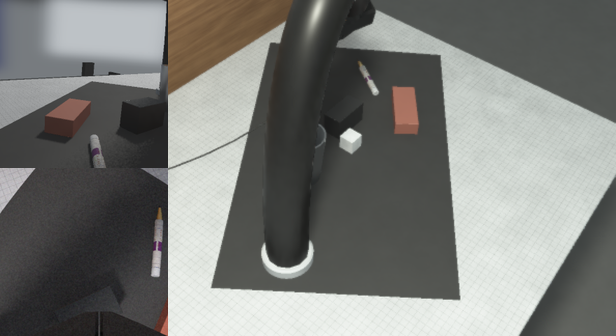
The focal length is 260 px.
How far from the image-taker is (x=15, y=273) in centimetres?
38.0

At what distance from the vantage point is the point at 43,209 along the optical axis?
413 millimetres

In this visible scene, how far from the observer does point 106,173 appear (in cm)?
44.6

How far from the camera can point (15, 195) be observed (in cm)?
41.4

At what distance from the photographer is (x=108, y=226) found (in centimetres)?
41.8

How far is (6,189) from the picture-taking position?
1.365 feet

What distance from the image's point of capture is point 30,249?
15.46 inches
